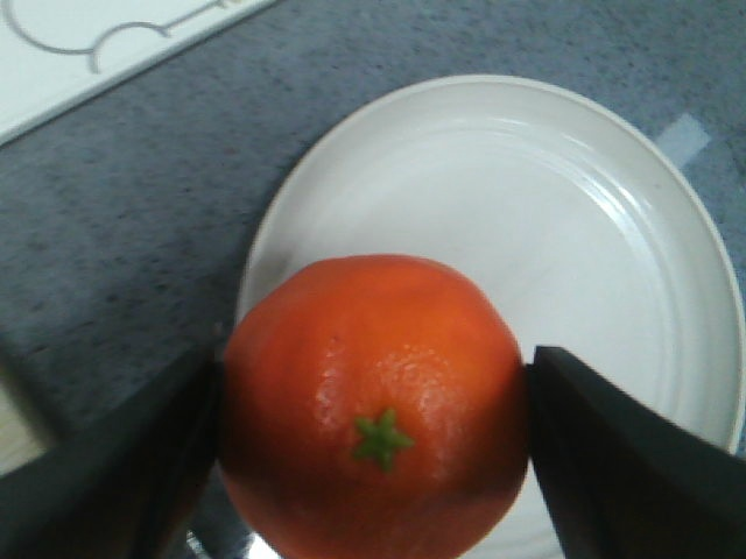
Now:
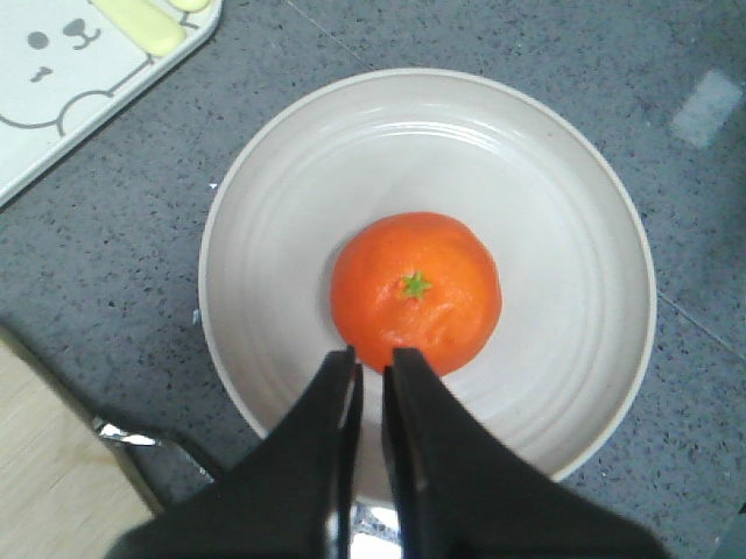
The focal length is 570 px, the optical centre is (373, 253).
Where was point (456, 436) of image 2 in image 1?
on the gripper
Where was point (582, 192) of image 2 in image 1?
[682, 260]
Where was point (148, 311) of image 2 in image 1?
[168, 312]
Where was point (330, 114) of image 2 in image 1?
[426, 114]
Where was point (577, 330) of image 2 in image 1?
hidden
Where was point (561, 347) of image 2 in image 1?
hidden
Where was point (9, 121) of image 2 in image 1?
[25, 37]
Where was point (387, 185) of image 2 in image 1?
[467, 208]
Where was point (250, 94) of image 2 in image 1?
[326, 68]
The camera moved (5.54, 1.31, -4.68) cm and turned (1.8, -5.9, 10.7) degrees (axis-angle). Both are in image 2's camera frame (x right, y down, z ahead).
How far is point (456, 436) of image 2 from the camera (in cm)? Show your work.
Same point in image 1: it moves with the camera, so can't triangulate
Estimated depth ~ 8.3 cm
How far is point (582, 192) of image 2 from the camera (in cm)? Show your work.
Same point in image 1: (682, 260)
Lens distortion: small
With the camera's turn undone = (682, 260) rotated by (-1.8, 5.9, -10.7) degrees = (759, 212)
Disparity in x = 759 - 582 = 177 px
Pixels from centre = 759 - 373 = 386 px
Depth = (focal length * move right - pixels from centre * move ahead) / disparity = (570 * 5.54 - 386 * (-4.68)) / 177 = (3157.8 - (-1806.48)) / 177 = 4964.28 / 177 = 28.0 cm
